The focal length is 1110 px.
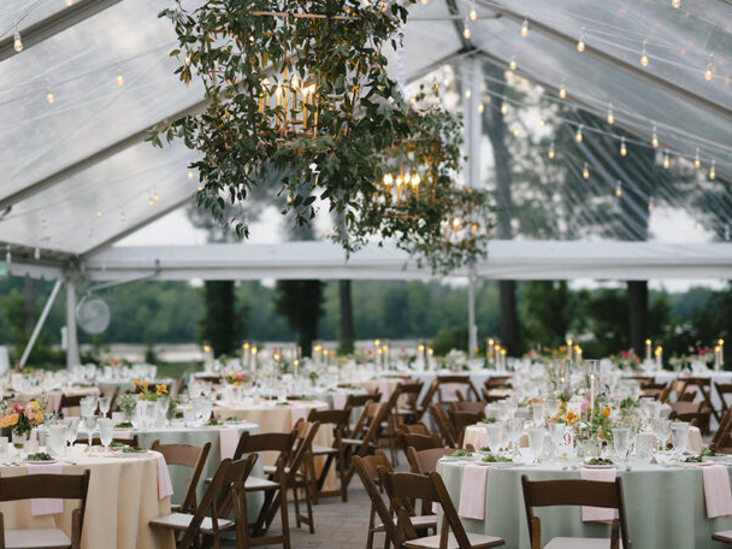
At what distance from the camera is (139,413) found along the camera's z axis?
24.6ft

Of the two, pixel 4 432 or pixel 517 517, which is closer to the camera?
pixel 517 517

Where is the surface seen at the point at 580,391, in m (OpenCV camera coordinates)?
(1.53, 0.83, 7.94)

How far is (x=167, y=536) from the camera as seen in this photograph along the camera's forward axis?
598 cm

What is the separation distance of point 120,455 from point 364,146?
2.08 metres

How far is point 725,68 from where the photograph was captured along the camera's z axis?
10.6 m

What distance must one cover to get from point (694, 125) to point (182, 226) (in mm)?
8446

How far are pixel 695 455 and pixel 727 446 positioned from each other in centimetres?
120

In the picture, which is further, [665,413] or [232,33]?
[665,413]

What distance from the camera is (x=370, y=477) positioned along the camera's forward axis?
5.52 m

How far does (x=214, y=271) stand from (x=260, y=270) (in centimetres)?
77

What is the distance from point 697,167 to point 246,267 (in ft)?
23.4

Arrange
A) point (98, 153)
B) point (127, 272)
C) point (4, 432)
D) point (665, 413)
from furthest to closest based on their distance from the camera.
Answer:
point (127, 272) > point (98, 153) > point (4, 432) > point (665, 413)

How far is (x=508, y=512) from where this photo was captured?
17.2ft

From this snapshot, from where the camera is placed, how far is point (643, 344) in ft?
66.0

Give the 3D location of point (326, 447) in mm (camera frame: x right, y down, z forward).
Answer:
(-361, 1591, 10351)

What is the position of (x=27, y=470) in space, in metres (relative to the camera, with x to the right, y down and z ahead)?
(-1.64, 0.95, 5.44)

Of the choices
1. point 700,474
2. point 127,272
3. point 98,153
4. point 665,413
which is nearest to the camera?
point 700,474

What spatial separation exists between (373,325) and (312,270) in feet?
34.2

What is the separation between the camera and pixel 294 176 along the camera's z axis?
5406 millimetres

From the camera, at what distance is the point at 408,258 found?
17068 mm

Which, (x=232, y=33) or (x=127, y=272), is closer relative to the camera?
(x=232, y=33)

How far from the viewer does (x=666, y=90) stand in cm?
1239
